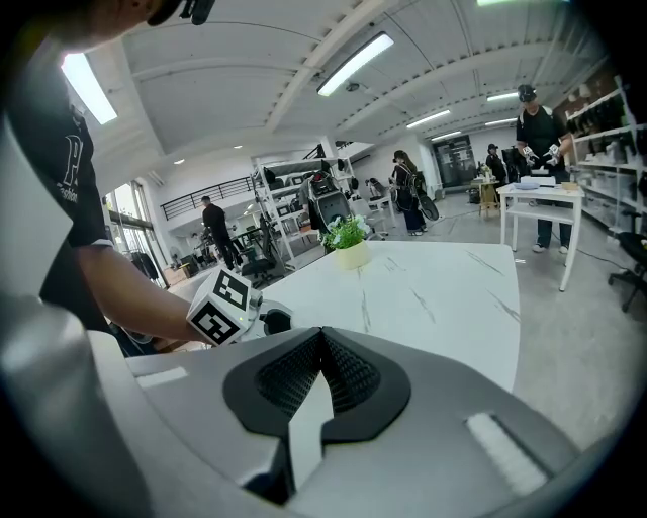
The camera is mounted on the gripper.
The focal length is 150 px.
Along the camera's viewing axis, the spot at pixel (371,282) is 0.41 metres out.
Along the camera's viewing axis, the spot at pixel (388,114) is 3.07 metres out.
Along the camera's viewing axis, the spot at pixel (240,325) is 0.16 metres out.
Along the camera's viewing axis, the spot at pixel (274,293) is 0.53 metres out.
Along the camera's viewing axis, the spot at pixel (260,171) is 2.07 metres out.
Along the camera's viewing axis, the spot at pixel (226,141) is 2.12 metres out.
Relative to the camera, the spot at pixel (322,183) sits at a depth of 1.74 metres.
A straight line from the spot at pixel (226,141) to the spot at pixel (260,171) would be 1.12 metres long.
